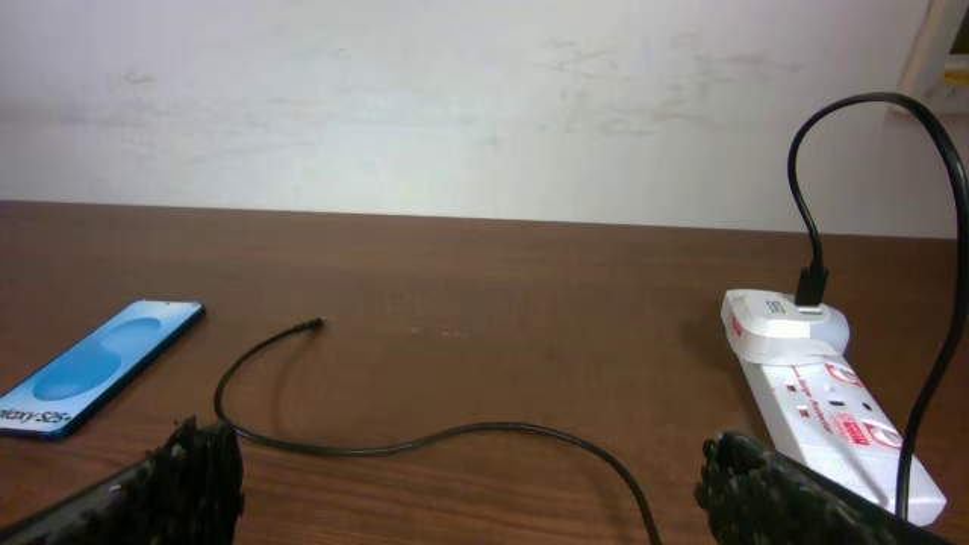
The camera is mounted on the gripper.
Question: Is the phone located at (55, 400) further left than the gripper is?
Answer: Yes

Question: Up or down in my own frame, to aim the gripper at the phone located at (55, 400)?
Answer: Down

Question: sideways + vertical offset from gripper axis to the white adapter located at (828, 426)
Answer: 20 cm to the right and 13 cm down

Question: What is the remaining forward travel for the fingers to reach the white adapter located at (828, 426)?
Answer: 15 cm

